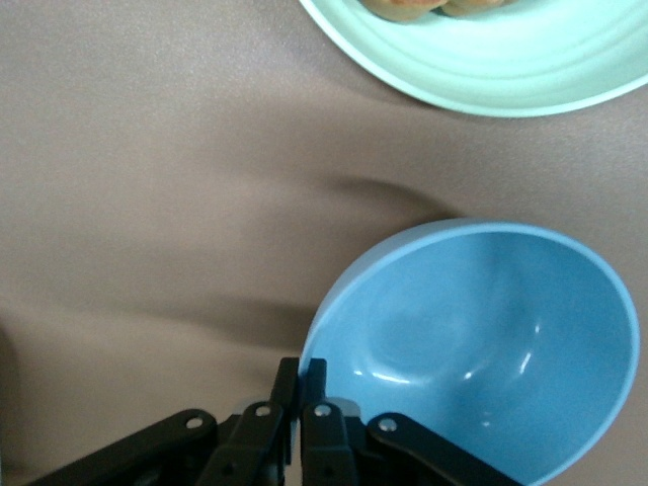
(1) Let me know the depth of the spot at pixel x=350, y=353. (Unit: mm)
Solution: 196 millimeters
(2) Let me know the depth of the spot at pixel x=352, y=166. (Unit: mm)
Solution: 179 millimeters
(3) Let me know the depth of the spot at pixel x=330, y=124. (Unit: mm)
Solution: 173 millimeters
(4) Let me know the depth of the spot at pixel x=557, y=145. (Unit: mm)
Solution: 176 millimeters
(5) Let me know the depth of the spot at pixel x=117, y=197. (Unit: mm)
Solution: 184 millimeters
